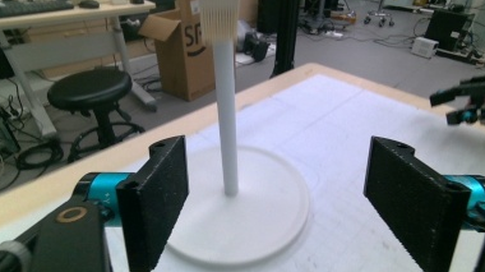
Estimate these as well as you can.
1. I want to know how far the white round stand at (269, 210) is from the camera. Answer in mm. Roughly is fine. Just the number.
350
